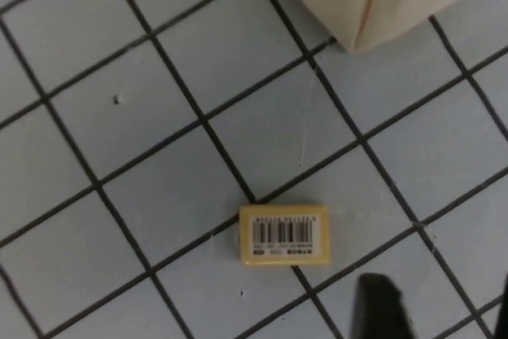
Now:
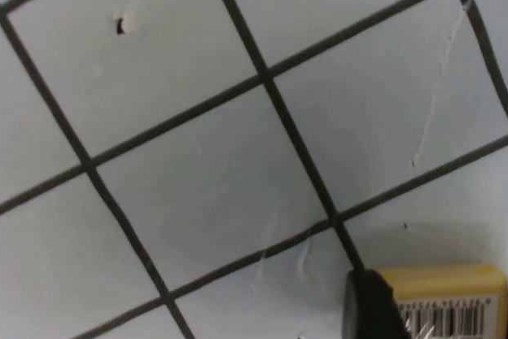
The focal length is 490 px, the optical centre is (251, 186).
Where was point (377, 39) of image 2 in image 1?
[266, 93]
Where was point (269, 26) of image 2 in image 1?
[202, 91]
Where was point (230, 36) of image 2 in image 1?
[180, 99]
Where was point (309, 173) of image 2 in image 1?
[236, 177]
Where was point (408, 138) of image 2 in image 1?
[294, 150]
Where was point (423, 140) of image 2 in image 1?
[303, 150]
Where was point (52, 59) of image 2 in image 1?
[76, 121]
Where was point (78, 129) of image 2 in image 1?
[91, 161]
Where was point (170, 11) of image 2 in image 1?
[144, 88]
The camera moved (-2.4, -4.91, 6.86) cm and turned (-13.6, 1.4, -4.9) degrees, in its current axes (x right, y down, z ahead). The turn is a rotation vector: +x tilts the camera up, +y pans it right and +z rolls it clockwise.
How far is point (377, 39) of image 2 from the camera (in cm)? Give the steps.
Same point in image 1: (266, 93)
Lens distortion: small
With the camera's turn undone = (266, 93) rotated by (13.6, -1.4, 4.9) degrees = (268, -34)
Shift in x = 268 - 377 = -109 px
Pixels from centre = 268 - 251 = 17 px
Depth = (focal length · move right - pixels from centre · move ahead) / shift = (490 · (-2.4) - 17 · 6.86) / (-109) = (-1176 - 116.62) / (-109) = -1292.62 / (-109) = 11.9 cm
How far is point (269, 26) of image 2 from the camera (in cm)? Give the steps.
Same point in image 1: (202, 91)
Lens distortion: small
With the camera's turn undone = (202, 91) rotated by (13.6, -1.4, 4.9) degrees = (200, -43)
Shift in x = 200 - 269 = -69 px
Pixels from centre = 200 - 251 = -51 px
Depth = (focal length · move right - pixels from centre · move ahead) / shift = (490 · (-2.4) - (-51) · 6.86) / (-69) = (-1176 - (-349.86)) / (-69) = -826.14 / (-69) = 12.0 cm
